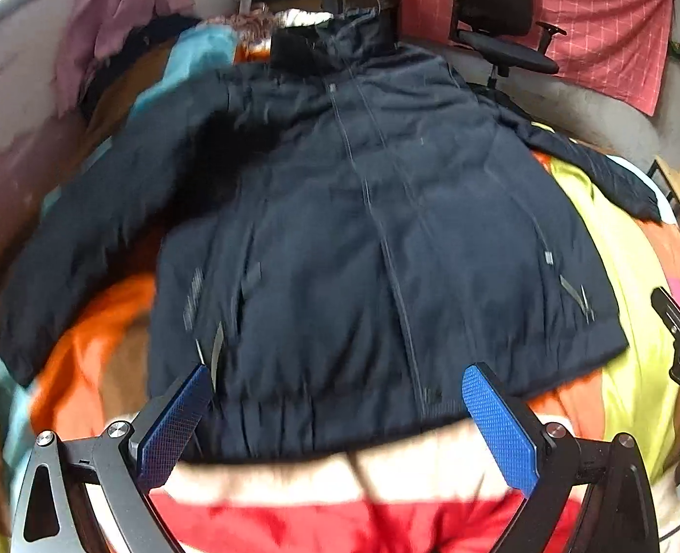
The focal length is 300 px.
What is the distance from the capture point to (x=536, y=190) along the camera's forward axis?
33.1cm

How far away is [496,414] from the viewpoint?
79 millimetres

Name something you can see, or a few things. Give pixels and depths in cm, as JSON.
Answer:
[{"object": "striped bedspread", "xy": [332, 526], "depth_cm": 16.6}]

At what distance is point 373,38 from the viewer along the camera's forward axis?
447 mm

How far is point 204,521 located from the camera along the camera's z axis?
159 millimetres

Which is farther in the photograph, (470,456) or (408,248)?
(408,248)

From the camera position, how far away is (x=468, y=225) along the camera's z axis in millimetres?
306

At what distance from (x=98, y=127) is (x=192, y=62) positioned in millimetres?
224

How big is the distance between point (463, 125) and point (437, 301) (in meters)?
0.335

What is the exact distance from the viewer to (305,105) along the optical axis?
0.448 m

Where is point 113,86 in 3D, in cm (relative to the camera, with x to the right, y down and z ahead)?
(-47.2, -40.3, 39.8)

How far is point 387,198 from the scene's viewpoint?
359mm

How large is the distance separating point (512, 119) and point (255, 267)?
498 millimetres

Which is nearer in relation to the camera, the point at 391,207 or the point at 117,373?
the point at 117,373

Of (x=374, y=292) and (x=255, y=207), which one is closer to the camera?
(x=374, y=292)

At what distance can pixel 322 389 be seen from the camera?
0.713ft

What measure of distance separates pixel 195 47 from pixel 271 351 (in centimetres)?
61.6

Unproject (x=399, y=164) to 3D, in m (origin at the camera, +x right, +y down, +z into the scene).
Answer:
(0.083, -0.155, 0.395)
